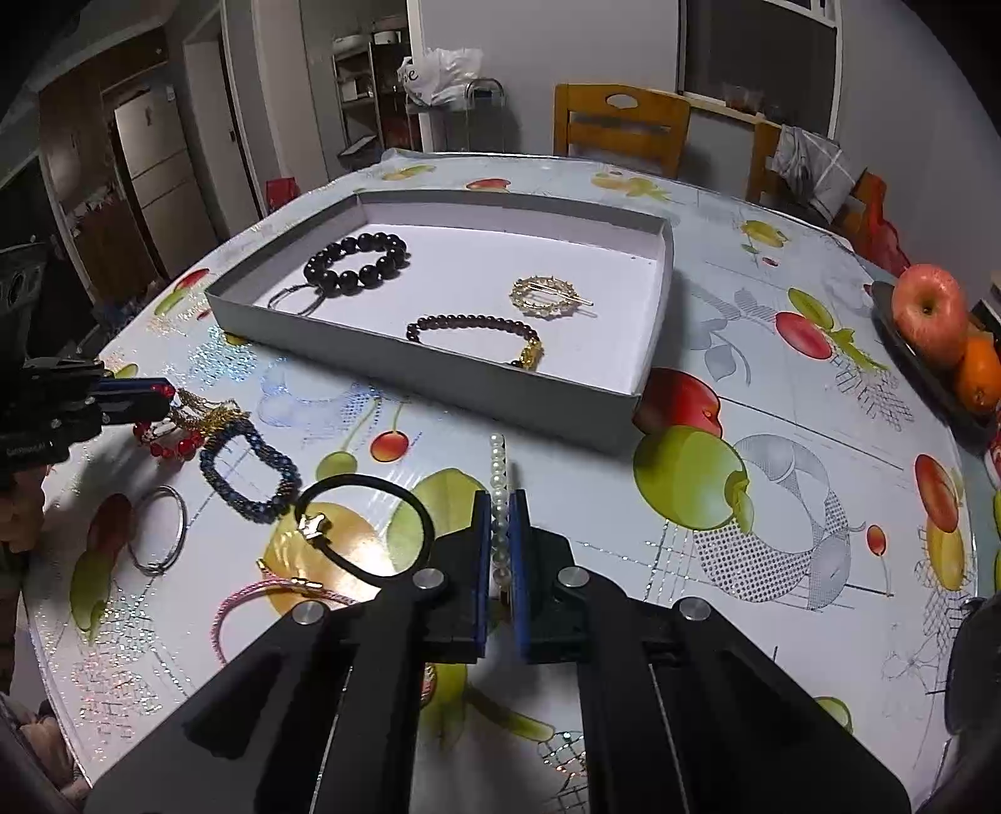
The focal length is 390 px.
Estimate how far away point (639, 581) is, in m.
0.12
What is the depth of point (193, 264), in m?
2.38
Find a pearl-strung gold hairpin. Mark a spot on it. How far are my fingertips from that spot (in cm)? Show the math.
Where the fingertips would meet: at (499, 517), depth ~ 12.9 cm
Pearl-strung gold hairpin: at (530, 295), depth ~ 23.0 cm
Ahead = object depth - fingertip depth = 23.0 - 12.9 = 10.1 cm
Right of the fingertips ~ 2.0 cm
Down from the fingertips ~ -10.8 cm
Straight-line distance = sqrt(ahead**2 + right**2 + down**2) = sqrt(10.1**2 + 2.0**2 + (-10.8)**2) = 14.9 cm
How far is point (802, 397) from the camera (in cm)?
17.0
